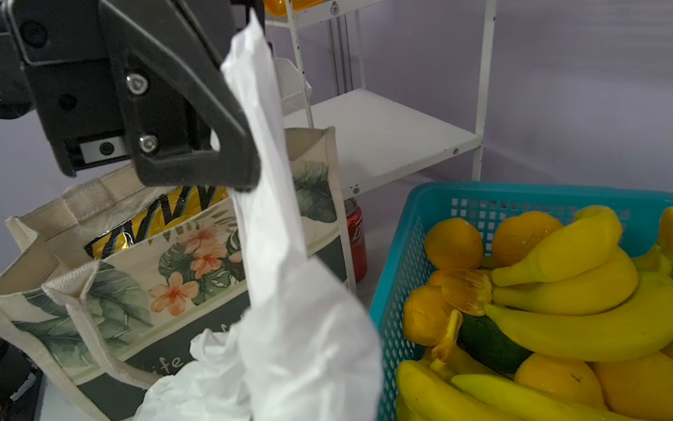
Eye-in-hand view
Operator: How far apart are the surface at (1, 53) and the surface at (405, 297) in real space, point to point in cm? Just the number.
Robot: 37.6
Operator: I'd like to know which is nearer the camera: the surface at (1, 53) or the surface at (640, 78).
Robot: surface at (1, 53)
Operator: Distance from camera to the surface at (405, 297): does it exceed 50 cm? Return a boolean.
Robot: false
